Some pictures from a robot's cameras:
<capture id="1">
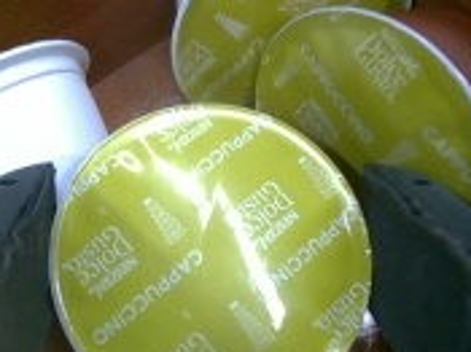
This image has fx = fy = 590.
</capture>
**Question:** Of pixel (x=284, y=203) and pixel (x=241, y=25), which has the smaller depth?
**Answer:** pixel (x=284, y=203)

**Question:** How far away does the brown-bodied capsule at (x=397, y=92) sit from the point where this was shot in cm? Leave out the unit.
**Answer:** 10.3

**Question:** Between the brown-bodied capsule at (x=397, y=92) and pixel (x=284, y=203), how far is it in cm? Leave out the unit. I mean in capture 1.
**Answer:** 3.2

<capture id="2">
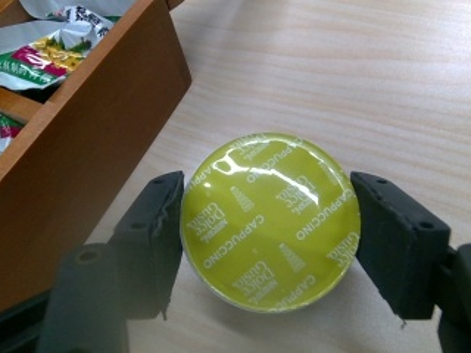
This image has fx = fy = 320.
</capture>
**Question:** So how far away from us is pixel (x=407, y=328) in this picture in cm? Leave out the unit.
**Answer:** 10.8

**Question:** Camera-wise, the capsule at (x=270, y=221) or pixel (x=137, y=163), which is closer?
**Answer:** capsule at (x=270, y=221)

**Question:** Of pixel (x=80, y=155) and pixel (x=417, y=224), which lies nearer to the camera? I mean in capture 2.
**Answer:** pixel (x=417, y=224)

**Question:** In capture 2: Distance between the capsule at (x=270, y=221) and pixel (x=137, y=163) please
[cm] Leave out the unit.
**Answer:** 9.1

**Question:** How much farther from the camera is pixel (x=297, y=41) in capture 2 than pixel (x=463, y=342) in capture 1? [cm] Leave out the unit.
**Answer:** 9.9

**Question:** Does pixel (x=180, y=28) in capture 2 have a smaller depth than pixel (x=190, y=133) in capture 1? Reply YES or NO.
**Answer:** NO

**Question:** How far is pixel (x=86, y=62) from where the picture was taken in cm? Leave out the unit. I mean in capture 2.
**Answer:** 11.2

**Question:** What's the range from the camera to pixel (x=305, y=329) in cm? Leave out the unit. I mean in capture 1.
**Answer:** 8.3

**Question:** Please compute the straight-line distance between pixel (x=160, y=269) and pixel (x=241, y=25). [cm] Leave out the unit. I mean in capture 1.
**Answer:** 6.0

